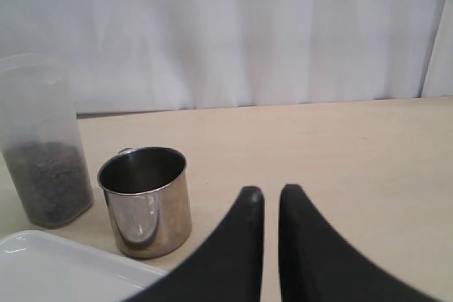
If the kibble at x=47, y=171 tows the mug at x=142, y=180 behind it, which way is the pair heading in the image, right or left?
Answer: Left
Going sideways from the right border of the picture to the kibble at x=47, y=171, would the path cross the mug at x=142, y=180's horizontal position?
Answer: Yes
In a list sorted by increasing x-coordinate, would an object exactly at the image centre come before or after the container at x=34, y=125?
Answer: After
